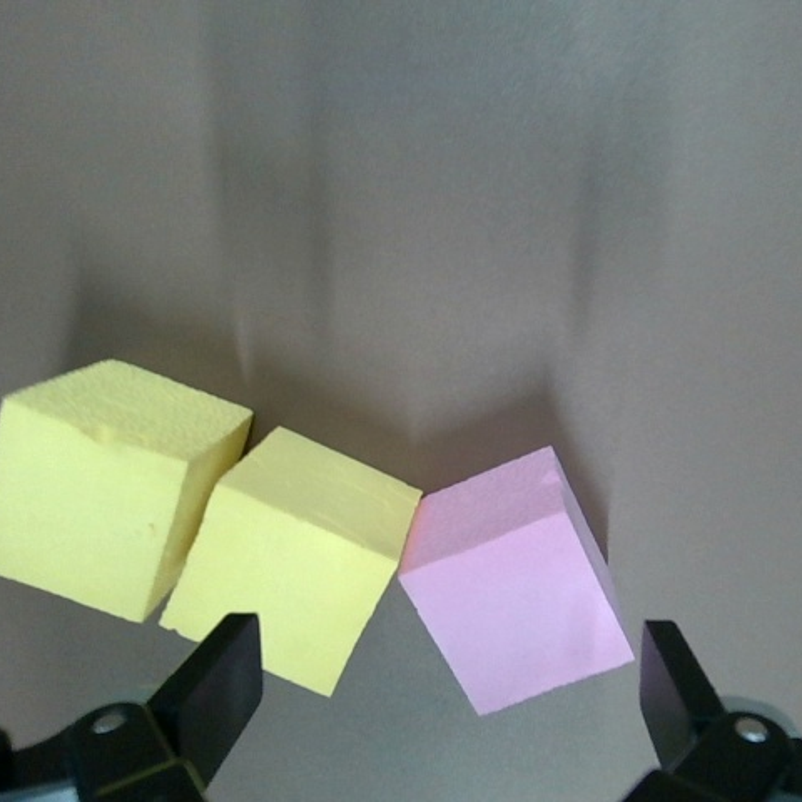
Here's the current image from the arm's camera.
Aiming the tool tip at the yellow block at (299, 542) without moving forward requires 52 millimetres left and 15 millimetres up.
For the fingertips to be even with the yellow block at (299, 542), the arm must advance 45 millimetres.
